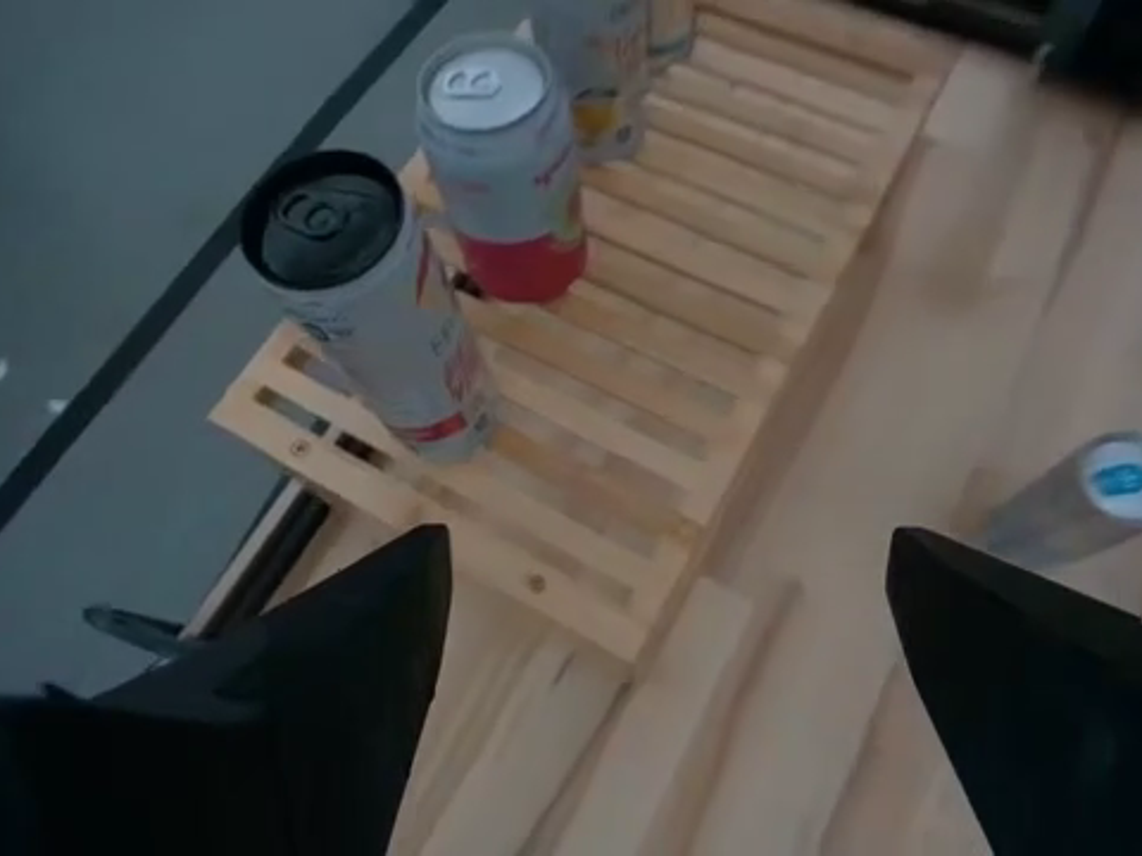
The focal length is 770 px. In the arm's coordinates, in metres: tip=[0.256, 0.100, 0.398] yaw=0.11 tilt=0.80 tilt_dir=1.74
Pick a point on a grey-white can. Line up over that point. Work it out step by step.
Grey-white can: pixel (1112, 495)
Going straight down, the gripper lands at: (673, 755)
Offset right in the image ≈ 0.226 m
Offset up in the image ≈ 0.111 m
Image right, in the arm's axes = (cos(yaw), sin(yaw)) = (cos(0.11), sin(0.11)) = (0.994, 0.110)
Image up, in the arm's axes = (-sin(yaw), cos(yaw)) = (-0.110, 0.994)
Move = offset right · image right + offset up · image up = 0.226 · (0.994, 0.110) + 0.111 · (-0.110, 0.994) = (0.212, 0.135) m
Target = tip + move = (0.256, 0.100) + (0.212, 0.135) = (0.468, 0.235) m
Length of the move = √(0.212² + 0.135²) = 0.251 m
Lined up to begin with (within 0.02 m)? 0.251 ≥ 0.02, so no
